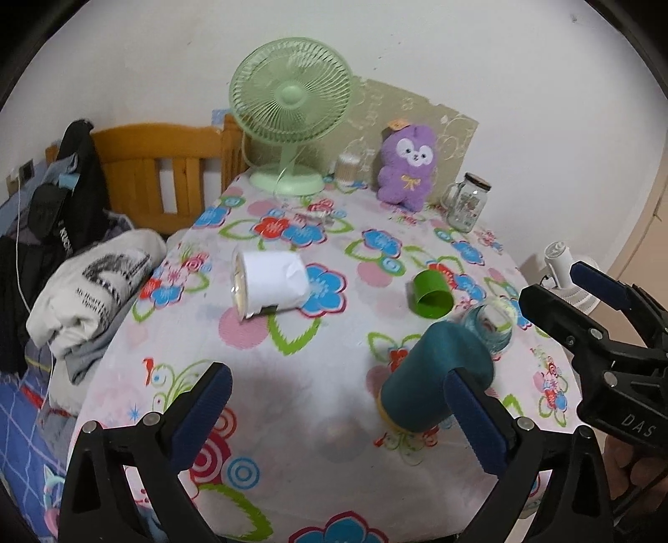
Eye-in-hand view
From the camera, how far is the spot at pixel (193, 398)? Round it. 8 cm.
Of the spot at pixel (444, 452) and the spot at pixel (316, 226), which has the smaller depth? The spot at pixel (444, 452).
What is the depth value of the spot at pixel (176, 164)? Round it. 56 cm.
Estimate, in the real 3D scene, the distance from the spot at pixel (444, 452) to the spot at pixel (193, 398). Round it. 24 cm.
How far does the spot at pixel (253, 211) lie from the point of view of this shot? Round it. 43 cm.
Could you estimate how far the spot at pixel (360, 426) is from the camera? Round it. 21 cm.
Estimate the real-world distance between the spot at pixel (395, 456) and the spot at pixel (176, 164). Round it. 80 cm.
